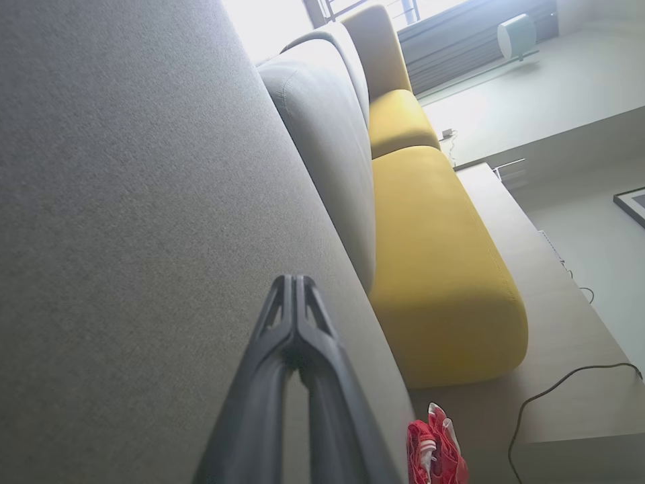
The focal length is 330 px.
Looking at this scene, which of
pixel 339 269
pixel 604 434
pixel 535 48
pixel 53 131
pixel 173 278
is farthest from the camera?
pixel 535 48

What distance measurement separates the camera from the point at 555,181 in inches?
72.05

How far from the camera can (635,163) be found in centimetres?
170.9

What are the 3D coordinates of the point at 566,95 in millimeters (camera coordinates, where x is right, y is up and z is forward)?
(1417, 853, 1956)

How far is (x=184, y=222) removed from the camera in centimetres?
19.9

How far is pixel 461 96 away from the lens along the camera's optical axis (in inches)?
100.87

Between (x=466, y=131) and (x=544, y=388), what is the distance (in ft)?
5.34

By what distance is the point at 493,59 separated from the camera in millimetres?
2903

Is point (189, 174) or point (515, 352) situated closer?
point (189, 174)

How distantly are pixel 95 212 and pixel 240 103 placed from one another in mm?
215

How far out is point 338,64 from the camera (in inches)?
48.17

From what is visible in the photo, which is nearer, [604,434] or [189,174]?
[189,174]

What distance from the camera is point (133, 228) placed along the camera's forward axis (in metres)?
0.16

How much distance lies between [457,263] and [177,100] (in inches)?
31.78

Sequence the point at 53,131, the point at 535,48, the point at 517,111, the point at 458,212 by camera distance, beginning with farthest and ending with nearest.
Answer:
1. the point at 535,48
2. the point at 517,111
3. the point at 458,212
4. the point at 53,131

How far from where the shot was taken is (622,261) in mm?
1347

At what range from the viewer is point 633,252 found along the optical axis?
135.7 centimetres

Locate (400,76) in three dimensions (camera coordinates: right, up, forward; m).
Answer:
(0.539, 1.160, 2.289)

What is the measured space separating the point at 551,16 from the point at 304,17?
2041 mm

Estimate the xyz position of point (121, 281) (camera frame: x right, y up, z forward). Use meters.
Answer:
(-0.099, -0.020, 0.153)

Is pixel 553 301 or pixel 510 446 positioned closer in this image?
pixel 510 446

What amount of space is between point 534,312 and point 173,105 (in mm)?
1162

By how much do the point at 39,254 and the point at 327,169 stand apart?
611 mm
